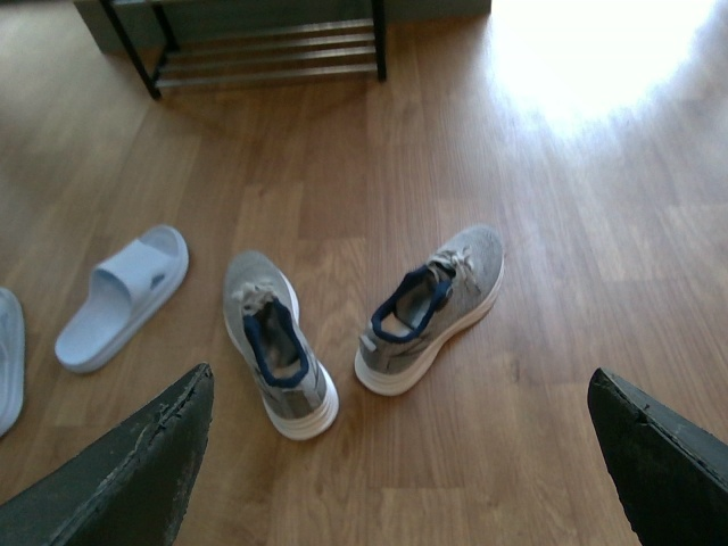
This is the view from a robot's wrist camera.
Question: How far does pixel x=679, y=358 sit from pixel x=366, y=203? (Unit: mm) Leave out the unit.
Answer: 480

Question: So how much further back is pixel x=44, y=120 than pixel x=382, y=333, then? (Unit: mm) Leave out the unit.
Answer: 477

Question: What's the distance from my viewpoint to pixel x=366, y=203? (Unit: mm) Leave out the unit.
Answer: 736

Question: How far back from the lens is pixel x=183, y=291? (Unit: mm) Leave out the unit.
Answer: 665

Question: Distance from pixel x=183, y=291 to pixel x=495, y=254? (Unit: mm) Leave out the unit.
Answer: 446

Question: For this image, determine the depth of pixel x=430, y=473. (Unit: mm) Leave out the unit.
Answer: 503

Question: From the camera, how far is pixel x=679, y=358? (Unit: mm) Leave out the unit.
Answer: 553

